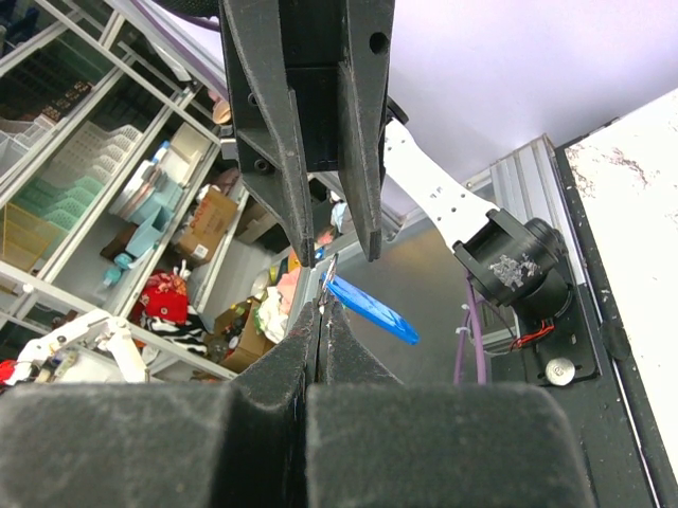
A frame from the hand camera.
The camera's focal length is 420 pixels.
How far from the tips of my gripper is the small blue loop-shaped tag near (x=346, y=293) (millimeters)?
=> 13
